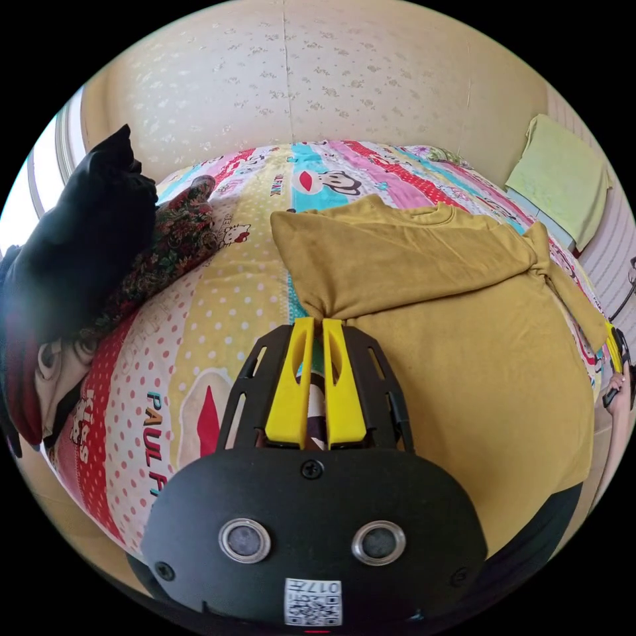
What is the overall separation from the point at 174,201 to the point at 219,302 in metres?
0.220

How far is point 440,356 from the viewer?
167 millimetres

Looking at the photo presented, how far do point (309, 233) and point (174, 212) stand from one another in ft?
0.752

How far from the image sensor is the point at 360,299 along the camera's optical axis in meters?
0.203

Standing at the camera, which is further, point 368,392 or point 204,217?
point 204,217

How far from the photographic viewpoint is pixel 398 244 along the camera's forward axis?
0.818 feet

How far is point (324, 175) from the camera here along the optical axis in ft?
1.522

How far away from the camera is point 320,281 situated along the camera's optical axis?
20.7cm

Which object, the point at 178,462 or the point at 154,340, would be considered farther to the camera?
the point at 154,340

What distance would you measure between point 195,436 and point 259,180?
0.618 m

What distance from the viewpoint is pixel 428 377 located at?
15.6 centimetres

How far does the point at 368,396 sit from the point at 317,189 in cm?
49.0

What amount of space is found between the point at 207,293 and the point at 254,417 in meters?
0.209

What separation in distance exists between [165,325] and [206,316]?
0.220 ft

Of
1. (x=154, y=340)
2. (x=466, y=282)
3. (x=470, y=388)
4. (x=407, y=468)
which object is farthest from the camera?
(x=466, y=282)

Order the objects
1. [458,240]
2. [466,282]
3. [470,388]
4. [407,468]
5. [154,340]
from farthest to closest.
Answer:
[458,240] → [466,282] → [154,340] → [470,388] → [407,468]

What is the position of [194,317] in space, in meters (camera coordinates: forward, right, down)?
(0.199, -0.153, -0.009)

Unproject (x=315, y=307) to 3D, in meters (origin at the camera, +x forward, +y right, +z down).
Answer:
(0.195, -0.005, -0.018)

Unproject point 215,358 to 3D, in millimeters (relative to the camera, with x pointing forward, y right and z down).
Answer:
(170, -105, 34)

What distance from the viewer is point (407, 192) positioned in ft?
1.392

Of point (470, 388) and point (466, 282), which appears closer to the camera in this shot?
point (470, 388)

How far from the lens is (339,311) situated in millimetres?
200

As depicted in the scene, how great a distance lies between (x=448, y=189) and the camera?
484 mm
